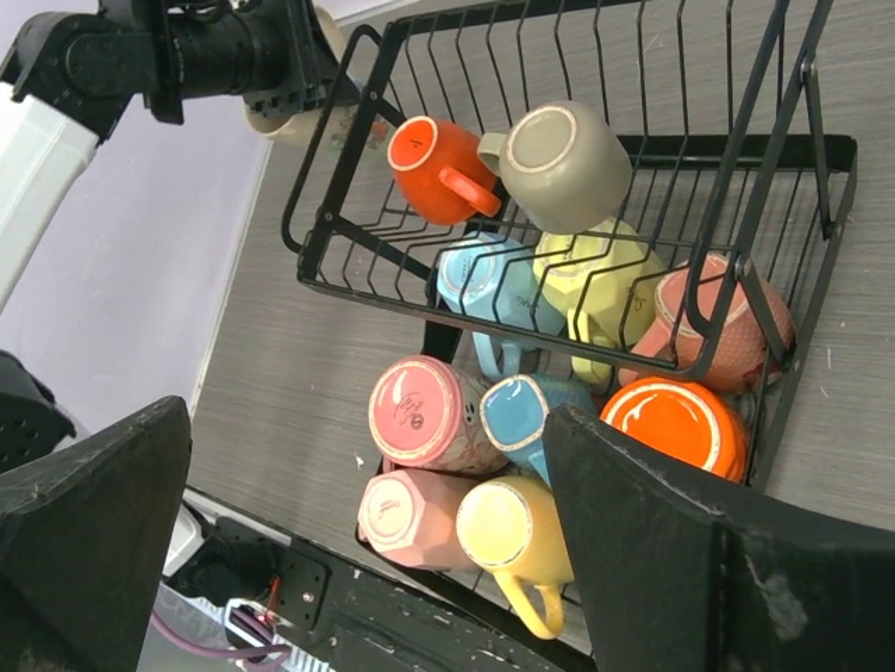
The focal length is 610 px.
Input: Should a hand pushing the pink cups toward the gripper rest on its right side, camera's view?
Output: yes
Input: Were the photo printed and hung upside down on a wall, which of the pink cups or the yellow cup would be seen nearer the ceiling?
Output: the yellow cup
Input: Gripper's leading side when heading for the pink cups, camera view: left or right?
Output: right
